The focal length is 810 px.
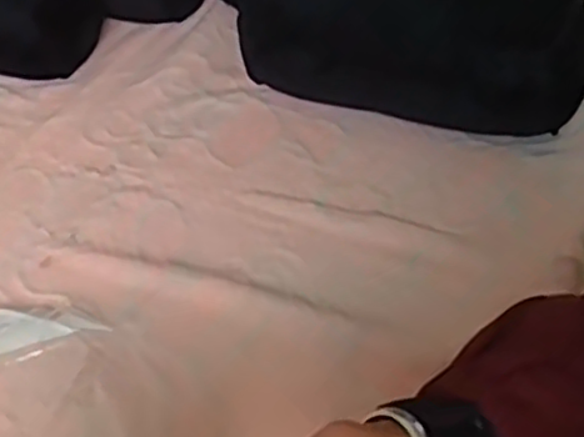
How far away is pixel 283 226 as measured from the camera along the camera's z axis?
624 millimetres

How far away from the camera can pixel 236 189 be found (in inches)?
26.15

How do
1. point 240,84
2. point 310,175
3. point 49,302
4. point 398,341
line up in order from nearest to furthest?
1. point 398,341
2. point 49,302
3. point 310,175
4. point 240,84

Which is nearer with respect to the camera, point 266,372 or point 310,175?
point 266,372

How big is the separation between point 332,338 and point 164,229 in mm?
181

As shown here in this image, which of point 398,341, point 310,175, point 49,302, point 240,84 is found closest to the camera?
point 398,341

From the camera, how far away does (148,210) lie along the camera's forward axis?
656 mm

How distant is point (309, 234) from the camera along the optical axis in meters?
0.613

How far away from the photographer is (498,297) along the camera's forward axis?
552mm

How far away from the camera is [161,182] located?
26.70 inches

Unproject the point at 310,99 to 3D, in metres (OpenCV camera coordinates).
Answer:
(0.017, -0.107, 0.729)

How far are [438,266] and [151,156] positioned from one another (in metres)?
0.273

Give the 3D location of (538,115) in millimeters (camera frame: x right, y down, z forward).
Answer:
(191, -80, 637)

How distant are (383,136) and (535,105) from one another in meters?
0.128

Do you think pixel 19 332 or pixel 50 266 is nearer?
pixel 19 332

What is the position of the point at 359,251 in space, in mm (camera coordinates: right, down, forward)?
(50, 25, 600)

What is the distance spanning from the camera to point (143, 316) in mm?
568

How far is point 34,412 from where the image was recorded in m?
0.506

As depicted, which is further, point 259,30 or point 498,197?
point 259,30

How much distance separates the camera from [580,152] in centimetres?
66.6

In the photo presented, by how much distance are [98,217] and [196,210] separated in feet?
0.269

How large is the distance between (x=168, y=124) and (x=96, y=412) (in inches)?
12.51

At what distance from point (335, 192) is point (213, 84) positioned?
209 millimetres
